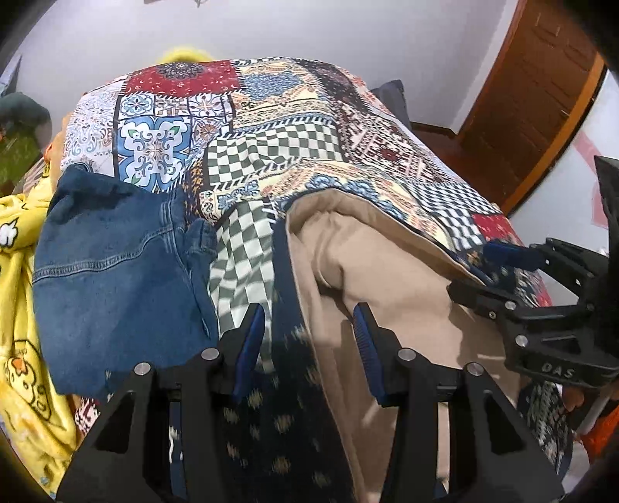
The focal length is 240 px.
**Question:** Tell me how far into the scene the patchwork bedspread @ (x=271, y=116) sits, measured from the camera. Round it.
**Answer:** The patchwork bedspread @ (x=271, y=116) sits about 33 cm away.

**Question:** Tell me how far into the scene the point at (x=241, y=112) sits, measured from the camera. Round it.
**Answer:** The point at (x=241, y=112) sits about 34 cm away.

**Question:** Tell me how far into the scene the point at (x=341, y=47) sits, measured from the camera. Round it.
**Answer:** The point at (x=341, y=47) sits about 92 cm away.

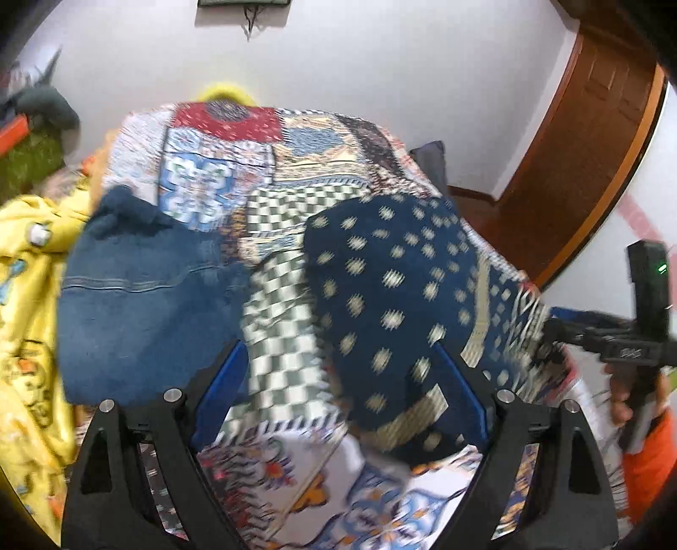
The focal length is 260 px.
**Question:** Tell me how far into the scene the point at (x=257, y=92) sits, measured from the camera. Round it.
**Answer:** The point at (x=257, y=92) sits about 95 cm away.

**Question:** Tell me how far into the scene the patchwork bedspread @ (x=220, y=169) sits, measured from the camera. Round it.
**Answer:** The patchwork bedspread @ (x=220, y=169) sits about 38 cm away.

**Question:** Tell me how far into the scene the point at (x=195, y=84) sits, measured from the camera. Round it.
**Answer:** The point at (x=195, y=84) sits about 81 cm away.

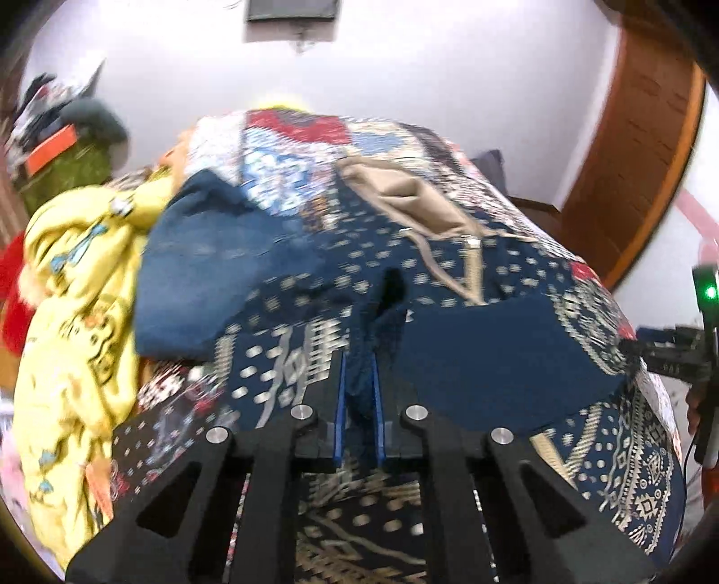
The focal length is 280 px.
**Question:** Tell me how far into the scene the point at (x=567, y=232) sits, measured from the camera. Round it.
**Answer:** The point at (x=567, y=232) sits about 166 cm away.

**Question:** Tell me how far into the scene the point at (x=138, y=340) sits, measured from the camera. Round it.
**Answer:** The point at (x=138, y=340) sits about 22 cm away.

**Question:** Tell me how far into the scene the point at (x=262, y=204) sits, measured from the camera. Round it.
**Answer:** The point at (x=262, y=204) sits about 43 cm away.

